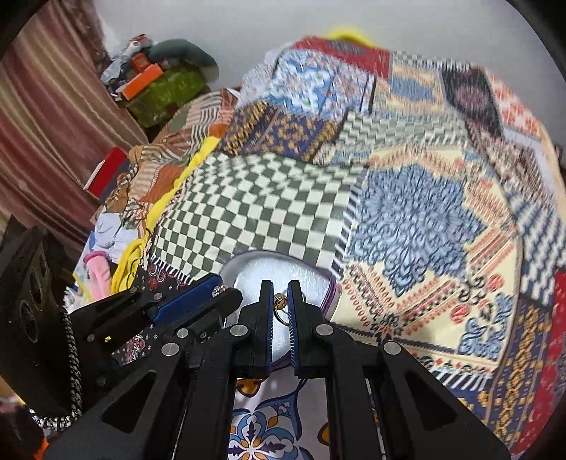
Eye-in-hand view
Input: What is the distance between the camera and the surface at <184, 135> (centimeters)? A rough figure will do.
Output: Roughly 78 centimeters.
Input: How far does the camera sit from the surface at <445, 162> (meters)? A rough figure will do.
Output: Around 0.17 meters.
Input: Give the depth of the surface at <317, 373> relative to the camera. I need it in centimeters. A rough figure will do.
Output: Estimated at 7 centimeters.
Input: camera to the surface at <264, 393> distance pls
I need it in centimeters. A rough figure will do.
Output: The surface at <264, 393> sits about 14 centimeters away.
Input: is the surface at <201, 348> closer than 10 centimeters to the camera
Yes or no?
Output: yes
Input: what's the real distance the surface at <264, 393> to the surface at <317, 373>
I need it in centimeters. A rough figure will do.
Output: ~11 centimeters
